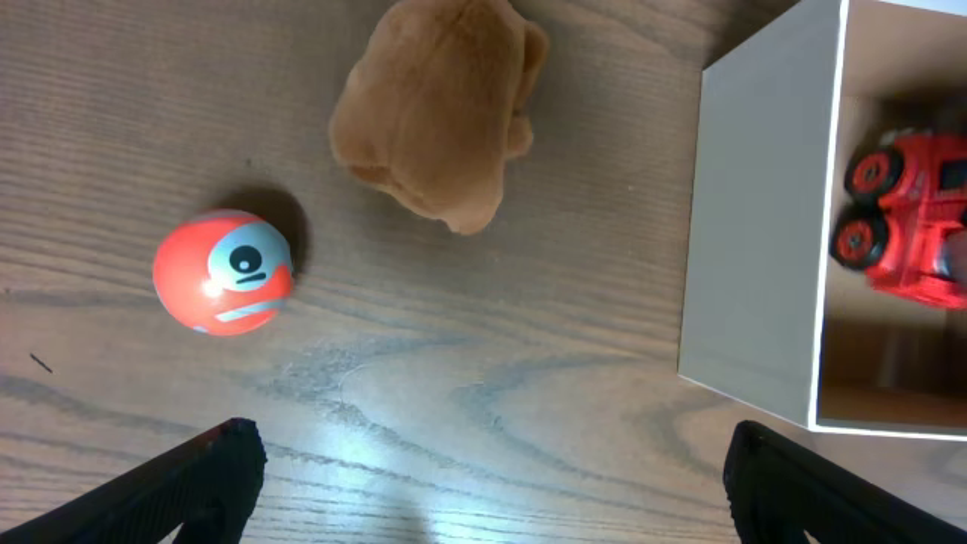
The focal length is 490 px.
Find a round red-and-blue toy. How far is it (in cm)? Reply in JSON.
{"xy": [222, 257], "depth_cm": 20.8}
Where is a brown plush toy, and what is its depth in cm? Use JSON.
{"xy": [431, 126], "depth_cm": 20.2}
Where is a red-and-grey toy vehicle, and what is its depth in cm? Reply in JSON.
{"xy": [901, 219], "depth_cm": 27.0}
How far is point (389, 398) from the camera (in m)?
0.27
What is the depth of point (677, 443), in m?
0.30
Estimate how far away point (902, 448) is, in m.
0.32
